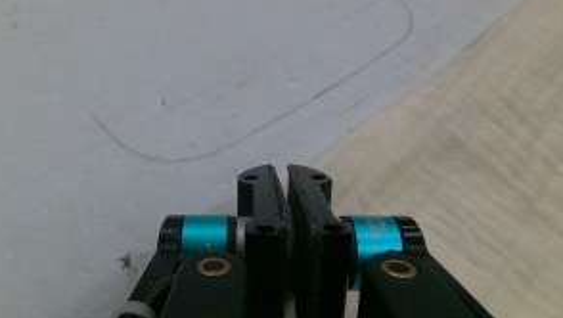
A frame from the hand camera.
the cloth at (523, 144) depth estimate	15.7 cm
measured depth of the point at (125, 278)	10.6 cm
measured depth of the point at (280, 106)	15.0 cm
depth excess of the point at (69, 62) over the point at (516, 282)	2.4 cm
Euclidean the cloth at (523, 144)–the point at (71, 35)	17.3 cm
